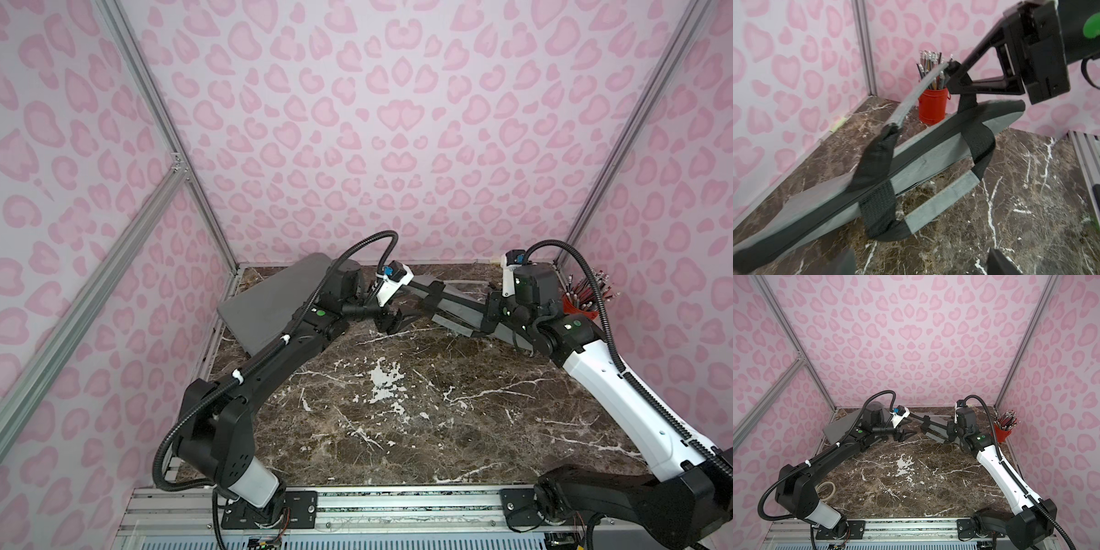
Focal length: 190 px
Operator: how much further does the gripper need to advance to be level with the grey laptop bag located at (831, 205)
[a] 13 cm
[b] 8 cm
Robot: [b] 8 cm
Operator: My fingers vs the grey laptop bag located at (831, 205): how far apart, left to right?
[a] 8 cm to the right
[b] 8 cm to the left
Robot: [b] 8 cm to the left
